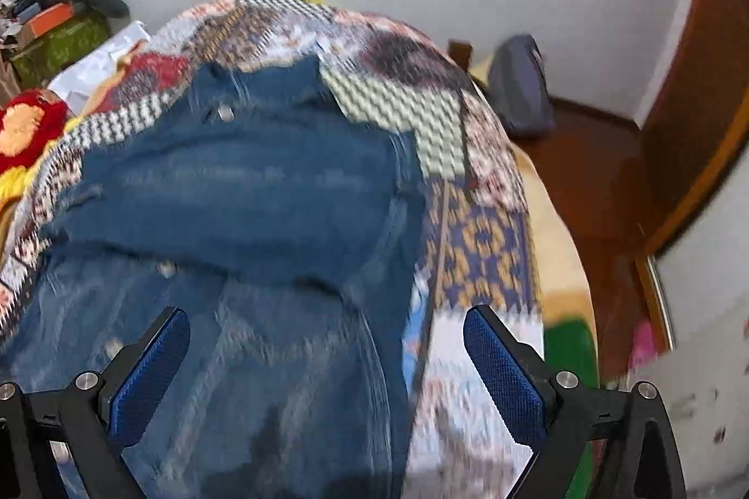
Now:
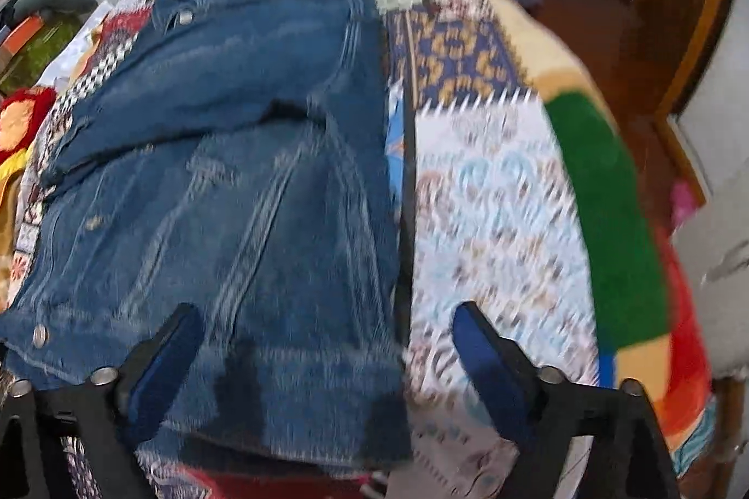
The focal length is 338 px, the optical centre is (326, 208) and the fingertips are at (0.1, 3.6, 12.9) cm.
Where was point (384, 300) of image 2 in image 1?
out of view
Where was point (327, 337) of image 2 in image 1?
out of view
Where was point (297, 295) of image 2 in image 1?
[321, 482]
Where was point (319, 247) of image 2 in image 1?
[343, 445]
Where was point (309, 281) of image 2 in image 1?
[331, 470]
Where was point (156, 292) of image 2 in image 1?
[196, 460]
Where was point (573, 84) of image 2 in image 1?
[575, 310]
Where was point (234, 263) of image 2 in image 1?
[272, 450]
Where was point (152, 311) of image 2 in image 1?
[196, 477]
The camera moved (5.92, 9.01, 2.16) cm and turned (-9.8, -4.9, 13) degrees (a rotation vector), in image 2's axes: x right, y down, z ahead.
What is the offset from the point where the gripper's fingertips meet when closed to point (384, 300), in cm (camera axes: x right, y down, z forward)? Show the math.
In image 1: out of view, so can't triangulate
Depth by eye ≈ 14.5 cm
Right of the camera ≈ 2.6 cm
Down from the camera ≈ 4.1 cm
From the fingertips = (right, down, depth) - fingertips = (2.6, 4.1, 14.5) - (0.1, 3.6, 12.9) = (2.5, 0.5, 1.6) cm
Between the fingers? maybe
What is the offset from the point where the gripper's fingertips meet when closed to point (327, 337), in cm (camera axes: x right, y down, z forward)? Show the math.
In image 1: out of view, so can't triangulate
Depth by eye ≈ 13.5 cm
Right of the camera ≈ 0.0 cm
Down from the camera ≈ 5.4 cm
From the fingertips = (right, down, depth) - fingertips = (0.0, 5.4, 13.5) - (0.1, 3.6, 12.9) = (-0.1, 1.8, 0.6) cm
Between the fingers? no
